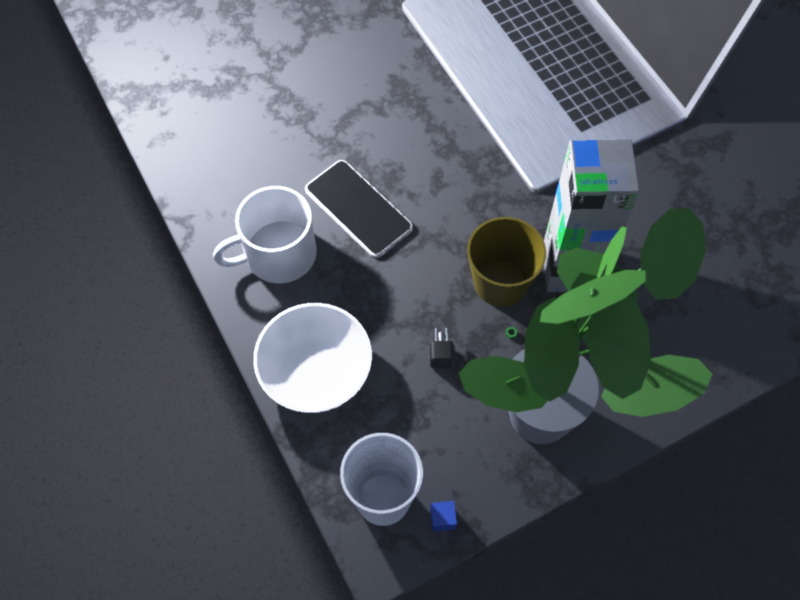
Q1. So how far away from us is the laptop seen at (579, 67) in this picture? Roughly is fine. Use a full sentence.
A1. As far as I can tell, the laptop seen at (579, 67) is 1.4 m from the camera.

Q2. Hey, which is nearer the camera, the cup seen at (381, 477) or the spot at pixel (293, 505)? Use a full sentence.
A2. Out of the cup seen at (381, 477) and the spot at pixel (293, 505), closest to the camera is the cup seen at (381, 477).

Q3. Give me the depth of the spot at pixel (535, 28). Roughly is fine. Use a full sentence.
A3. The distance between the lens and the spot at pixel (535, 28) is 1.4 m.

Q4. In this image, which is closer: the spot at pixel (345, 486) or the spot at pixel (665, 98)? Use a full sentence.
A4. Of the spot at pixel (345, 486) and the spot at pixel (665, 98), nearest the camera position is the spot at pixel (345, 486).

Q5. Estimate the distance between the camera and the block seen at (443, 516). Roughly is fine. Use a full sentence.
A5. Measured from the camera, the block seen at (443, 516) is 1.1 m away.

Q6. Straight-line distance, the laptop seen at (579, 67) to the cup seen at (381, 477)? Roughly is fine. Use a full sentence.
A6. The estimated distance from the cup seen at (381, 477) to the laptop seen at (579, 67) is 0.6 m.

